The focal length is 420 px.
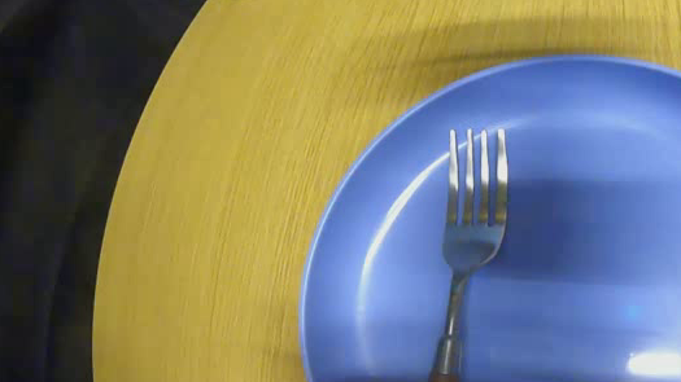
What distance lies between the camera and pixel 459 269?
5.82 inches

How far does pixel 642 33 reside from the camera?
0.491ft

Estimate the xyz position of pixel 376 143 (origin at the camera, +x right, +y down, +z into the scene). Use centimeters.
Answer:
(1.3, -2.1, 16.5)

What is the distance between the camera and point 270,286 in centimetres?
21.3

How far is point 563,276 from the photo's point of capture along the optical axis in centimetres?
12.9

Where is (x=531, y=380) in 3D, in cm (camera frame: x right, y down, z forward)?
(6.3, 7.5, 12.2)

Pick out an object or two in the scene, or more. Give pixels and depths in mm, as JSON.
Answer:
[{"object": "fork", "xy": [454, 337], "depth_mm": 139}, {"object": "blue plate", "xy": [677, 194], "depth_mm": 114}]

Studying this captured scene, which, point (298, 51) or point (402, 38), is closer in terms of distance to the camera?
point (402, 38)

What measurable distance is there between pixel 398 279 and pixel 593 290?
7.4cm

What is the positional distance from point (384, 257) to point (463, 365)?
5.7 cm

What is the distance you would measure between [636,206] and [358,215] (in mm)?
105

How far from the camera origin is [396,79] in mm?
215

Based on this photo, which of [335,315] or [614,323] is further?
[335,315]

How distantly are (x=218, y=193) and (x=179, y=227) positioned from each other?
0.045 metres

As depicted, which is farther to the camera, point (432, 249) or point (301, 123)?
point (301, 123)

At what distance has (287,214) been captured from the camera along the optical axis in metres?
0.222

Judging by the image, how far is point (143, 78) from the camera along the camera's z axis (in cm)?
72.8

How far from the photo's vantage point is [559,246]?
0.439 feet
